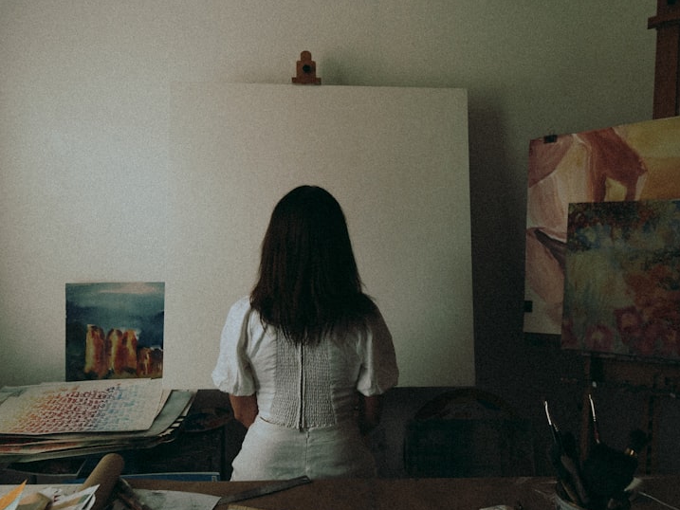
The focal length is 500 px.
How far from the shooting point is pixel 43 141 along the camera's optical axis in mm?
1881

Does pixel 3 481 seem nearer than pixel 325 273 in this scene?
No

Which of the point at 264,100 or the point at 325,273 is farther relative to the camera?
the point at 264,100

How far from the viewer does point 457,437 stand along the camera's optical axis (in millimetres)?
1507

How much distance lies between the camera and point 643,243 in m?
1.66

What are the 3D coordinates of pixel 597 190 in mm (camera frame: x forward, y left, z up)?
(1753, -879, 223)

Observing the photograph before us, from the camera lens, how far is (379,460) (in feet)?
6.77

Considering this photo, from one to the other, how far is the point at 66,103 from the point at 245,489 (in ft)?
5.27

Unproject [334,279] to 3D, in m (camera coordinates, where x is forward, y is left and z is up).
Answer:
(1.25, 0.01, -0.06)

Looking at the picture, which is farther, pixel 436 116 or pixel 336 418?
pixel 436 116

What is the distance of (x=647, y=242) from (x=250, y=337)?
1.30 metres

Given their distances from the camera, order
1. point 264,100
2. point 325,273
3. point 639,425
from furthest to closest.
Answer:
point 639,425, point 264,100, point 325,273

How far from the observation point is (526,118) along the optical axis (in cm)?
210

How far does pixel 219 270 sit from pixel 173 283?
0.17 metres

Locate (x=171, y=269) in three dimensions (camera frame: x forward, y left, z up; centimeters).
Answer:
(178, 60, -5)

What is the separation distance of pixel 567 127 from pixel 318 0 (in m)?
1.14

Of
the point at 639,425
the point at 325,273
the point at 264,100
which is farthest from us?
the point at 639,425

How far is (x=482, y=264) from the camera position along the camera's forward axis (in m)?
2.13

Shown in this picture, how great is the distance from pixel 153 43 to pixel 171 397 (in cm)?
133

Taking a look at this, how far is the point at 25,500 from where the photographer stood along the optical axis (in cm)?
88

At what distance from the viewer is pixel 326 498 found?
0.98m

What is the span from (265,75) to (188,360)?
1124mm

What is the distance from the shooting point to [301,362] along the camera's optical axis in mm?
1245
